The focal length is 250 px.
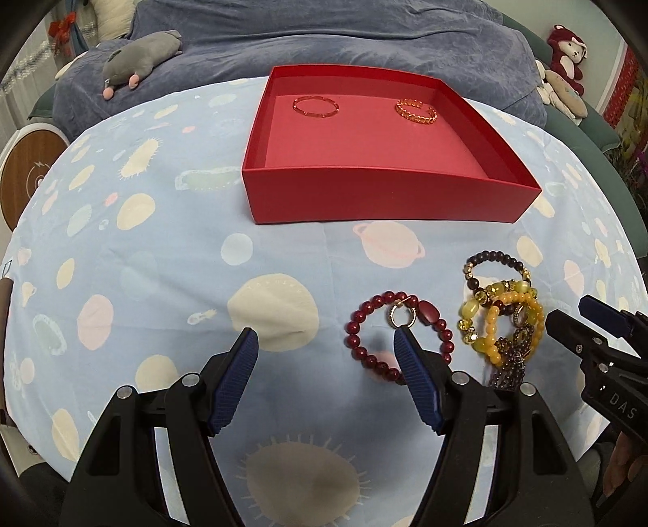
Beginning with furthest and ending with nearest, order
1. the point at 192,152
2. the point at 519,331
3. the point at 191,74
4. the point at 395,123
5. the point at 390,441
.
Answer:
the point at 191,74 > the point at 395,123 > the point at 192,152 > the point at 519,331 > the point at 390,441

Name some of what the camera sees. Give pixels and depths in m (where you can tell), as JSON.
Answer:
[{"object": "blue blanket", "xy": [324, 36]}, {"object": "gold chain bangle", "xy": [416, 111]}, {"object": "thin gold bangle", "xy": [315, 107]}, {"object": "round wooden stool", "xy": [28, 178]}, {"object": "light blue cloth", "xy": [141, 264], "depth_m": 0.154}, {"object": "red tray", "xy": [388, 197], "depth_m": 0.160}]

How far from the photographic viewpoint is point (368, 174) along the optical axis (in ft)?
0.46

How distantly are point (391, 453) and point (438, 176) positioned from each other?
6.67 inches

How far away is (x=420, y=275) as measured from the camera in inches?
6.32

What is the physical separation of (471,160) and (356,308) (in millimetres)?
228

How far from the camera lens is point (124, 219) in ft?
0.57

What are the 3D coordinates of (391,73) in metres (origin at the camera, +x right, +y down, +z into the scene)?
(0.093, -0.264, 0.264)

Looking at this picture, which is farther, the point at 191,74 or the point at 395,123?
the point at 191,74

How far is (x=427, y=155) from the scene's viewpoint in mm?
231

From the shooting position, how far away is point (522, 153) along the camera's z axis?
277 millimetres

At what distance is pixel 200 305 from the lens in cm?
14.3

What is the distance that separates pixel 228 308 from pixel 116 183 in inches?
8.79

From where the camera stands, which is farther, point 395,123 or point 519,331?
point 395,123

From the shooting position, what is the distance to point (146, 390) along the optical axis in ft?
0.36

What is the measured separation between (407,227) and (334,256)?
0.06m

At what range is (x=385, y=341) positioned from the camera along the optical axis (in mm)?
138

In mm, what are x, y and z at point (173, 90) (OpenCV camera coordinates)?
(-524, -599, 586)
